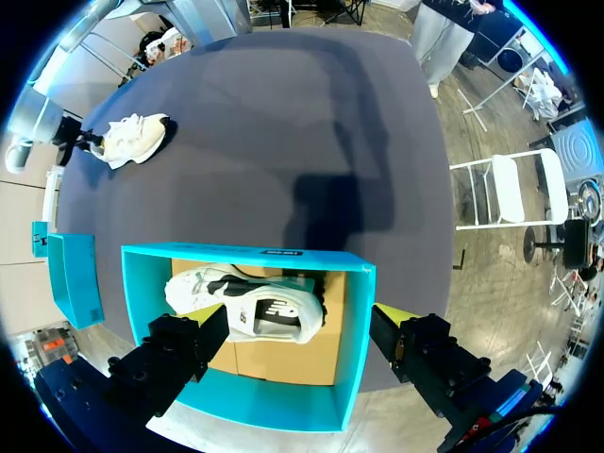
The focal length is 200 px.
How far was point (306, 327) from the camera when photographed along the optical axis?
22.9 cm

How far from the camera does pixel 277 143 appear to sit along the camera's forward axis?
0.355 meters

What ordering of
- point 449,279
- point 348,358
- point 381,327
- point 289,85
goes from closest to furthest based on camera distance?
point 381,327 < point 348,358 < point 449,279 < point 289,85

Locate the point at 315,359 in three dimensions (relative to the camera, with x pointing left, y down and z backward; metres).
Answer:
(-0.030, 0.255, -0.338)

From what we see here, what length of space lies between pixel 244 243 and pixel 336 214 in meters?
0.172

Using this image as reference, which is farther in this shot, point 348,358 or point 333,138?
point 333,138

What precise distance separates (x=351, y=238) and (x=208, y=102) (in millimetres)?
447

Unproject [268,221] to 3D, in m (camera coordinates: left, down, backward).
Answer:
(0.057, -0.017, -0.352)

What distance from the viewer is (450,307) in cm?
105.0

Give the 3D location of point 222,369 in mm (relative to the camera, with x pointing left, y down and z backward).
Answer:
(176, 313, -346)

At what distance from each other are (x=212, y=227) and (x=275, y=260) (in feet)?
0.678

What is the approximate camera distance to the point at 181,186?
0.366m

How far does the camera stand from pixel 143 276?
273 millimetres

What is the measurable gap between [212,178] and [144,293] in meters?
0.261

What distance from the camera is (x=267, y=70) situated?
0.362 metres

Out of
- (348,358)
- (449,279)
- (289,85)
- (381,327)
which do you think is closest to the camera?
(381,327)

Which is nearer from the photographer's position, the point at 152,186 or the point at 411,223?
the point at 411,223

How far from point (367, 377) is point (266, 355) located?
0.745 feet

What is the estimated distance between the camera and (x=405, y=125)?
34.0 cm

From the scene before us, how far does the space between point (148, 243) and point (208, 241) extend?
178 millimetres

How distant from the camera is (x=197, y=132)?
36.8cm

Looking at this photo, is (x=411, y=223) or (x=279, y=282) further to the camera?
(x=411, y=223)

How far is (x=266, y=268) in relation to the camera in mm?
346
